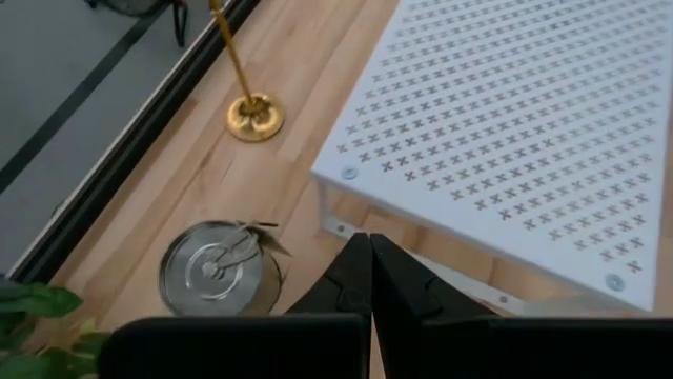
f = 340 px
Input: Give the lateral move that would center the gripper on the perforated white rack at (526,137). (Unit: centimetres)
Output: 11.9 centimetres right
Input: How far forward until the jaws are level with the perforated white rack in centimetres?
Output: around 13.9 centimetres
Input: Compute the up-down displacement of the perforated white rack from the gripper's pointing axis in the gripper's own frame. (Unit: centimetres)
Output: 1.1 centimetres up
